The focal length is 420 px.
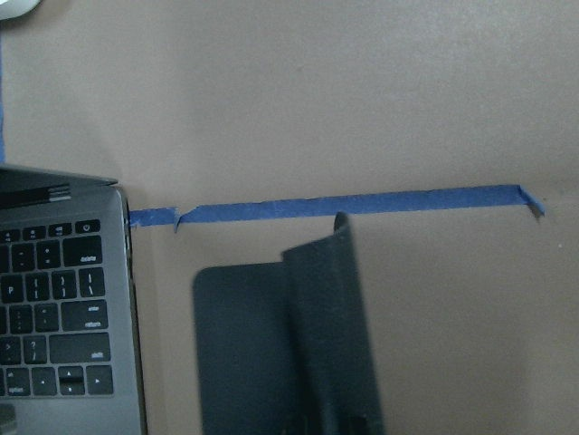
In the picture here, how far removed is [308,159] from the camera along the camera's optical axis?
0.22 meters

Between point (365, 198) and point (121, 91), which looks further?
point (121, 91)

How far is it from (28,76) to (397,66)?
8.88 inches

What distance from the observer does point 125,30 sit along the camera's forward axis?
248 millimetres

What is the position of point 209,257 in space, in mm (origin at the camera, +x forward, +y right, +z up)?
(232, -45, -23)

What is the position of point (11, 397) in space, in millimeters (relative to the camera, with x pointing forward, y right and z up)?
(255, -171, -111)

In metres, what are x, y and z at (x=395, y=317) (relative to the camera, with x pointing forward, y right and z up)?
(0.209, 0.052, -0.051)

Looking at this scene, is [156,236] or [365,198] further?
[156,236]

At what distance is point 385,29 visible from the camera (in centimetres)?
21.4

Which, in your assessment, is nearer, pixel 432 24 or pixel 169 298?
pixel 432 24

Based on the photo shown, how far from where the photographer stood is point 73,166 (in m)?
0.25

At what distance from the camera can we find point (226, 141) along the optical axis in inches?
9.12

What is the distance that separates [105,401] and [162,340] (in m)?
0.05

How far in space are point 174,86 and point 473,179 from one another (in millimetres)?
169

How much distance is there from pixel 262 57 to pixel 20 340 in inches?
8.72

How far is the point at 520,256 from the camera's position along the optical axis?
0.20 meters

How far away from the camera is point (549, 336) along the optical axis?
0.19 metres

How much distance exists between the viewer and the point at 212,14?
0.772ft

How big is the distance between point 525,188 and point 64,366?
26.8cm

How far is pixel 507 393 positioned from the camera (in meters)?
0.20

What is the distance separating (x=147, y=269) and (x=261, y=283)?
0.230ft
